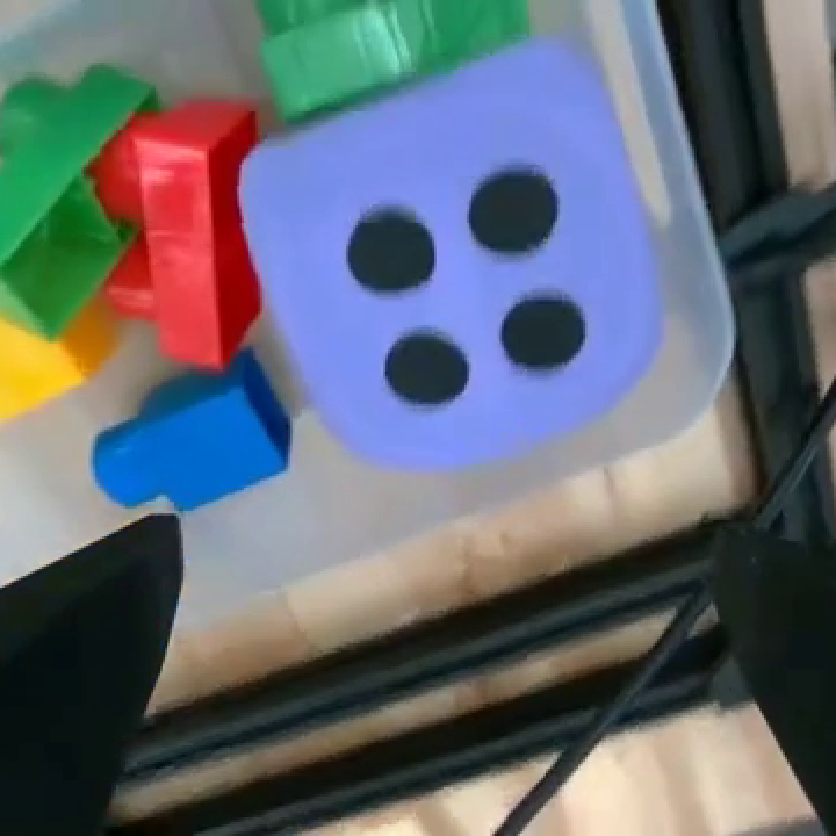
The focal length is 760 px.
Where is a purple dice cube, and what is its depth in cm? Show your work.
Position in the image: (460, 256)
Opposite edges: (282, 341), (639, 201)
Apparent size = sqrt((639 - 282)^2 + (341 - 201)^2) = 383 px
True size: about 7.6 cm
Depth = focal length * true size / apparent size = 760 * 7.6 / 383 = 15.1 cm
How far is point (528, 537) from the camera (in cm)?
28.6
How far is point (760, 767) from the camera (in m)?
0.35
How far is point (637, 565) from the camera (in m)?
0.28
